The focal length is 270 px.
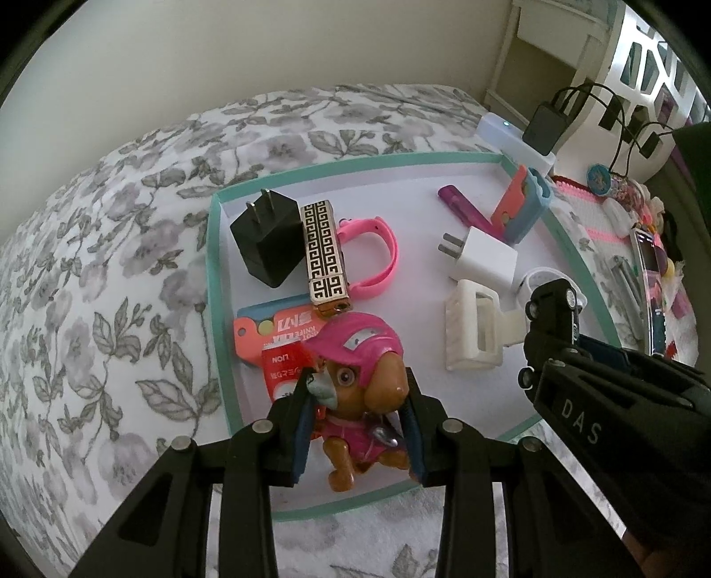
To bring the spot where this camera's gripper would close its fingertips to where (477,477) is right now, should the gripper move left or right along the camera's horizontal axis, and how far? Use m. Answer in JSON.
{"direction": "right", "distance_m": 0.032}

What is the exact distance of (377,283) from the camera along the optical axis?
6.71 inches

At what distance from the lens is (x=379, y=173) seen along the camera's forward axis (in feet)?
0.740

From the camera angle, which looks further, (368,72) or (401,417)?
(368,72)

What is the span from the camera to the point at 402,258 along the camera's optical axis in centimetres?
20.2

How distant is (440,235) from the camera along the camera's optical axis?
0.698 ft

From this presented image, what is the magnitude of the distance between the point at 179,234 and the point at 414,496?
278 mm

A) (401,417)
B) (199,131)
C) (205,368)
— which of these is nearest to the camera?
(401,417)

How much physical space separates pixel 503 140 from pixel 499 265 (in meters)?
0.240

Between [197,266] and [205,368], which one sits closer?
[205,368]

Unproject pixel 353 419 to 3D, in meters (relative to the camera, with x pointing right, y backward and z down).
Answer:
(-0.001, -0.099, 0.044)

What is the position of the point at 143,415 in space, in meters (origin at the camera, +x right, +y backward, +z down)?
(-0.155, -0.145, 0.081)

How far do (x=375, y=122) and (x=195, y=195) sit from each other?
0.229m

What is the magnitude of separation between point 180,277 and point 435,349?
0.204 m

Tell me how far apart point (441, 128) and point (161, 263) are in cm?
36.0

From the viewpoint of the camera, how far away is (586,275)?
179mm

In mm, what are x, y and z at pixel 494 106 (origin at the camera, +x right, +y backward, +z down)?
(298, -409, -422)

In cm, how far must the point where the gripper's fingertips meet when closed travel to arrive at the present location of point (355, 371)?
3.7

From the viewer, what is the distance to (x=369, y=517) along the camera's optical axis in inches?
5.11

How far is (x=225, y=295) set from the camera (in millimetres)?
175

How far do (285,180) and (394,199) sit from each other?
0.315 ft

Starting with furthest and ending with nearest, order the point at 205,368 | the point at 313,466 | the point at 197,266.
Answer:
1. the point at 197,266
2. the point at 205,368
3. the point at 313,466

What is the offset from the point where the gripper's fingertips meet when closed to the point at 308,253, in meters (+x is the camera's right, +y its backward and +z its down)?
(-0.027, -0.028, -0.066)

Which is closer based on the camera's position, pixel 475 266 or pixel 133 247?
pixel 475 266

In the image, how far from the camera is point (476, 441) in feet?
0.231

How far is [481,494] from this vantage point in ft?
0.166

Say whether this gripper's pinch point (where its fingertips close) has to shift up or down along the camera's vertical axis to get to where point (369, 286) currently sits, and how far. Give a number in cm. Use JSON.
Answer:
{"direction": "up", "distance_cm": 4.6}
